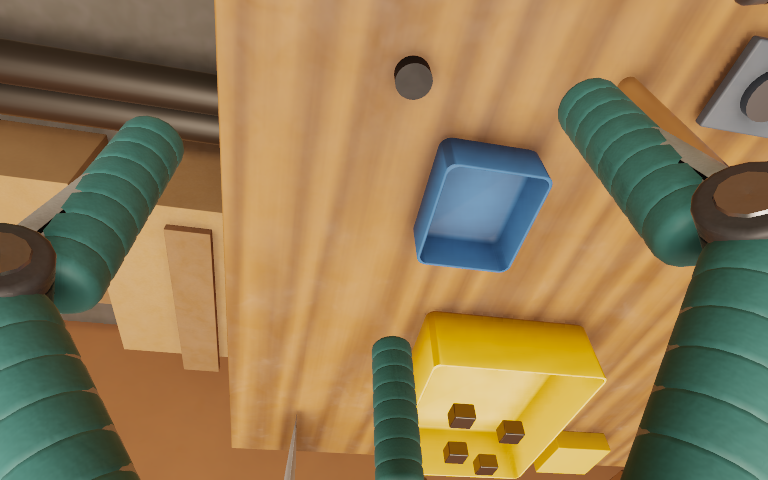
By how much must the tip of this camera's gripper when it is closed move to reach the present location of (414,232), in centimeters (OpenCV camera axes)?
(3.0, -0.1, 32.0)

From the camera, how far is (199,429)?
1.63 meters

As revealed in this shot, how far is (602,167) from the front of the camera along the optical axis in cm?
8.9

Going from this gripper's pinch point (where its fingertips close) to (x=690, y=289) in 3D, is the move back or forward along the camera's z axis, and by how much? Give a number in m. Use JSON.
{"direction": "back", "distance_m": 0.064}

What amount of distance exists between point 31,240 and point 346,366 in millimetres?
570

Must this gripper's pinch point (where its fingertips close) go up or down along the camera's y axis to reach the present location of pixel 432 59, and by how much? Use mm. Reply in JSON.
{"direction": "up", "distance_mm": 129}

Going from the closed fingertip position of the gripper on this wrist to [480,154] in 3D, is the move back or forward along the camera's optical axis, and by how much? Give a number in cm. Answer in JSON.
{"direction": "forward", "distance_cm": 25.1}

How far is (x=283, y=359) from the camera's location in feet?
1.97

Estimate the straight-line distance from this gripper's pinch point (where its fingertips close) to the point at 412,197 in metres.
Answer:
0.31

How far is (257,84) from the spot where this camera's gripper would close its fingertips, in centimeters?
27.5

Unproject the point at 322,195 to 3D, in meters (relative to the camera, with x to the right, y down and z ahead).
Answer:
(-0.056, -0.041, 0.433)

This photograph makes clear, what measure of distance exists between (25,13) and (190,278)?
2.383 ft

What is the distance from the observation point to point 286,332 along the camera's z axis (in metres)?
0.56

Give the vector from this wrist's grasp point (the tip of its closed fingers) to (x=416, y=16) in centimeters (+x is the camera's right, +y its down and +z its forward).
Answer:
(2.4, -15.1, 20.4)

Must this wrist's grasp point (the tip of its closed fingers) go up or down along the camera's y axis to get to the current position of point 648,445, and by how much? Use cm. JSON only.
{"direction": "down", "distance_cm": 3.0}

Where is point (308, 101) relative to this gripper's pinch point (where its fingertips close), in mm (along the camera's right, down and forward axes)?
(-58, -103, 243)

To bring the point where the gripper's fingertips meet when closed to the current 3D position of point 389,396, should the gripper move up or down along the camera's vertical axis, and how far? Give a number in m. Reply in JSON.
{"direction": "down", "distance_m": 0.055}

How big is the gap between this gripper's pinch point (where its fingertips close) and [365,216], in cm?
32.3

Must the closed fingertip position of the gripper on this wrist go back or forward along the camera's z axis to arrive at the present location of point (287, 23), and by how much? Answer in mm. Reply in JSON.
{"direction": "forward", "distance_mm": 203}

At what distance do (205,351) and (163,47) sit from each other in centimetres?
81.2
